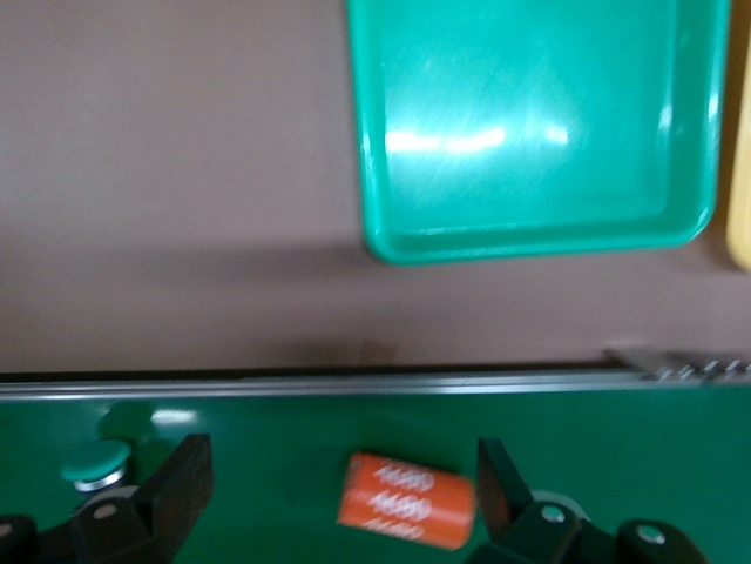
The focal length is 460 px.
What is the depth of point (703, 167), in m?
0.324
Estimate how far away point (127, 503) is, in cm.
10.9
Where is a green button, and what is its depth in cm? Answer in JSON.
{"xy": [102, 457], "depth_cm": 31.4}
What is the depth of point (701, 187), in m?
0.326
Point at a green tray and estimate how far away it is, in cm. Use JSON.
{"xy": [528, 126], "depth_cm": 33.7}
